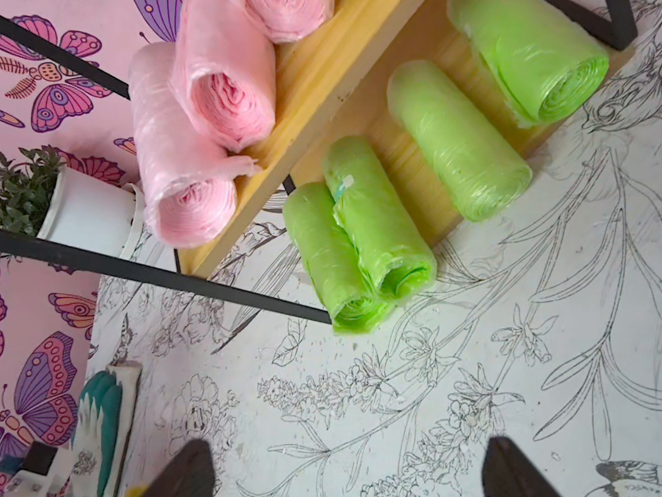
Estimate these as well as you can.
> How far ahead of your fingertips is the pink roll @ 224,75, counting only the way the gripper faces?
165 millimeters
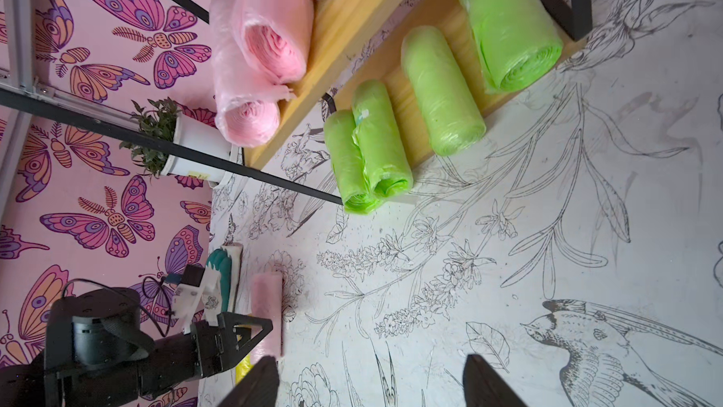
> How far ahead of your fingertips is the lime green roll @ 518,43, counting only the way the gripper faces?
208 millimeters
